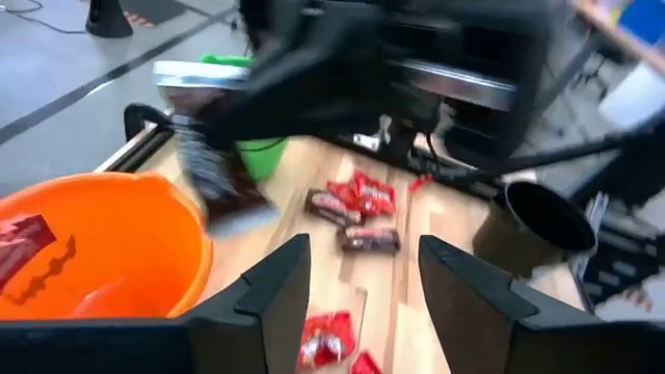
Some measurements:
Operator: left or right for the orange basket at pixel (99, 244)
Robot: left
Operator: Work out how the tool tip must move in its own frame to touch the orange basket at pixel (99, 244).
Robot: left 24.1 cm; down 10.5 cm; forward 19.0 cm
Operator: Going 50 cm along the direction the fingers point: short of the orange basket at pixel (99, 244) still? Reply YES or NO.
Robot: NO
